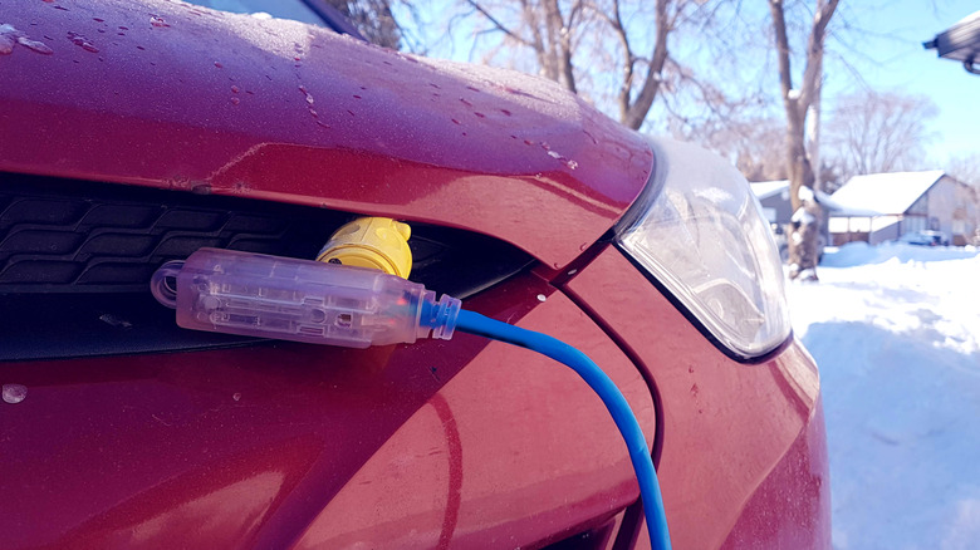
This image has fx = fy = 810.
If you measured the clear plastic cord connector with a tape, what would you get along its longest side?
=> In the real world, the longest dimension of the clear plastic cord connector is about 0.135 meters.
Tell me the width of the clear plastic cord connector in the real world.
=> The real-world width of the clear plastic cord connector is close to 0.035 meters.
Distance of the clear plastic cord connector at x=299, y=299 relative to the yellow electrical plug at x=371, y=245?
=> The direct distance between the yellow electrical plug at x=371, y=245 and the clear plastic cord connector at x=299, y=299 works out to 0.042 meters.
